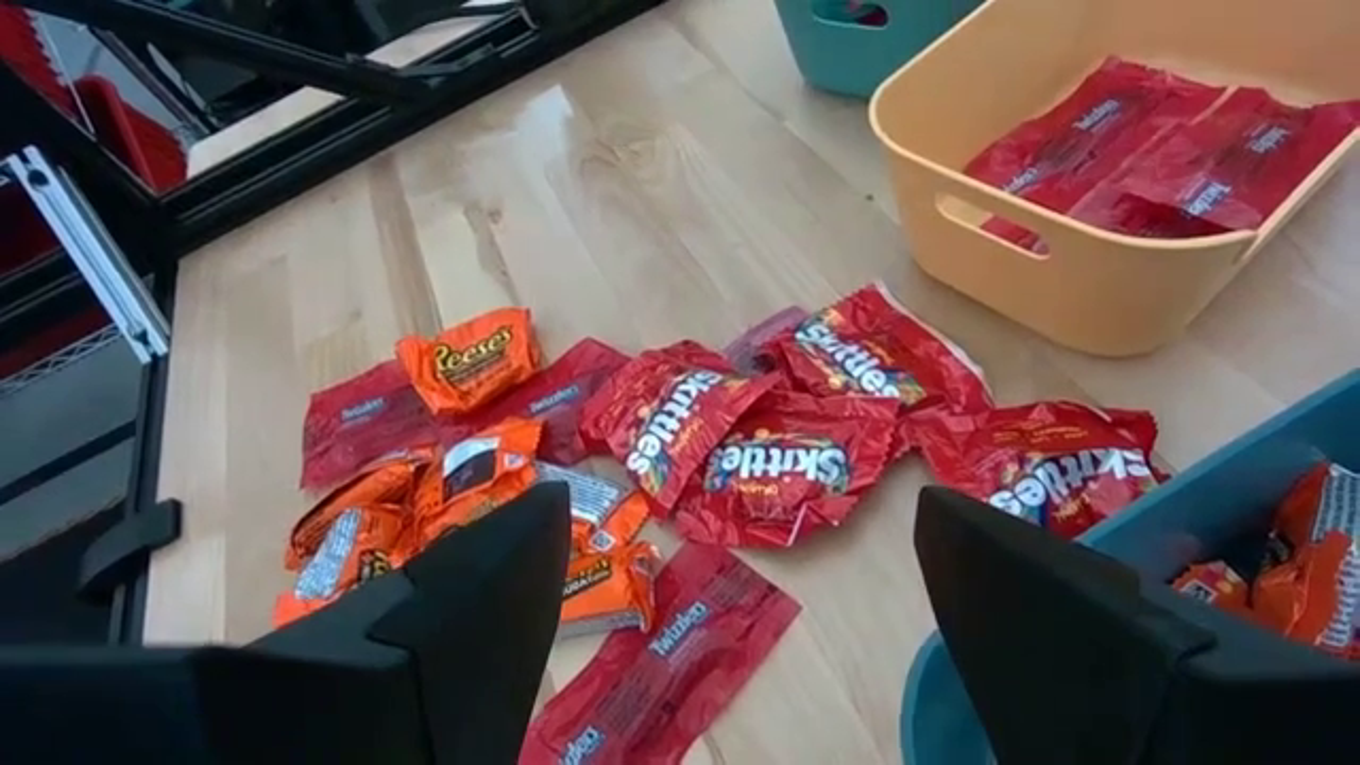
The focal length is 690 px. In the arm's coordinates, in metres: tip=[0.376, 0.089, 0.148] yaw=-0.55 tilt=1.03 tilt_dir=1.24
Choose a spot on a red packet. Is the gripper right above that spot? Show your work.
Red packet: pixel (653, 689)
Where the gripper would land: (874, 705)
Gap right in the image ≈ -0.074 m
Gap up in the image ≈ 0.008 m
Image right, in the arm's axes = (cos(yaw), sin(yaw)) = (cos(-0.55), sin(-0.55)) = (0.853, -0.523)
Image up, in the arm's axes = (-sin(yaw), cos(yaw)) = (0.523, 0.853)
Move = gap right · image right + gap up · image up = -0.074 · (0.853, -0.523) + 0.008 · (0.523, 0.853) = (-0.059, 0.046) m
New position = tip + move = (0.376, 0.089) + (-0.059, 0.046) = (0.317, 0.135) m
Distance to move = √((-0.059)² + 0.046²) = 0.075 m
Lined up (within 0.02 m)? 0.075 ≥ 0.02, so no
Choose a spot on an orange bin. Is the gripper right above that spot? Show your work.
Orange bin: pixel (1112, 294)
Where the gripper would land: (874, 705)
Gap right in the image ≈ 0.103 m
Gap up in the image ≈ 0.115 m
Image right, in the arm's axes = (cos(yaw), sin(yaw)) = (cos(-0.55), sin(-0.55)) = (0.853, -0.523)
Image up, in the arm's axes = (-sin(yaw), cos(yaw)) = (0.523, 0.853)
Move = gap right · image right + gap up · image up = 0.103 · (0.853, -0.523) + 0.115 · (0.523, 0.853) = (0.148, 0.044) m
New position = tip + move = (0.376, 0.089) + (0.148, 0.044) = (0.524, 0.133) m
Distance to move = √(0.148² + 0.044²) = 0.154 m
Lined up (within 0.02 m)? 0.154 ≥ 0.02, so no
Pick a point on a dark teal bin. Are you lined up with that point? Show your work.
Dark teal bin: pixel (853, 52)
Where the gripper would land: (874, 705)
Gap right in the image ≈ 0.044 m, after correcting for the viewing angle (in raw pixels, the point is left of the landing spot)
Gap up in the image ≈ 0.321 m
Image right, in the arm's axes = (cos(yaw), sin(yaw)) = (cos(-0.55), sin(-0.55)) = (0.853, -0.523)
Image up, in the arm's axes = (-sin(yaw), cos(yaw)) = (0.523, 0.853)
Move = gap right · image right + gap up · image up = 0.044 · (0.853, -0.523) + 0.321 · (0.523, 0.853) = (0.205, 0.251) m
New position = tip + move = (0.376, 0.089) + (0.205, 0.251) = (0.581, 0.340) m
Distance to move = √(0.205² + 0.251²) = 0.324 m
Lined up (within 0.02 m)? 0.324 ≥ 0.02, so no
